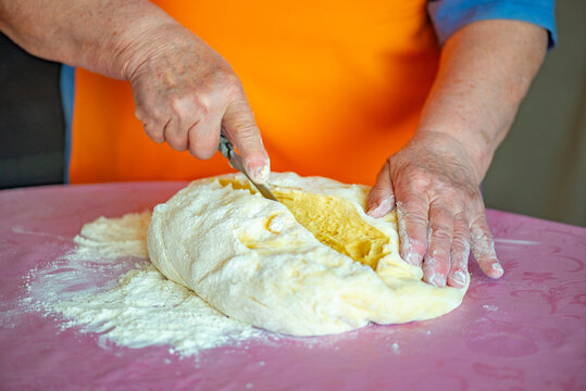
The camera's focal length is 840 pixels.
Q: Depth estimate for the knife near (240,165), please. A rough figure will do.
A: approximately 86 centimeters
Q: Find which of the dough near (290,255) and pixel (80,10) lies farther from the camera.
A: pixel (80,10)
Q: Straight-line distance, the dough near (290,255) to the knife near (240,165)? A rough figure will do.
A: approximately 14 centimeters
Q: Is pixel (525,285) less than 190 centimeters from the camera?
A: yes
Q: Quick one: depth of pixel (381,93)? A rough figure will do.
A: approximately 112 centimeters
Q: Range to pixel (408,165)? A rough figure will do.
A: approximately 90 centimeters
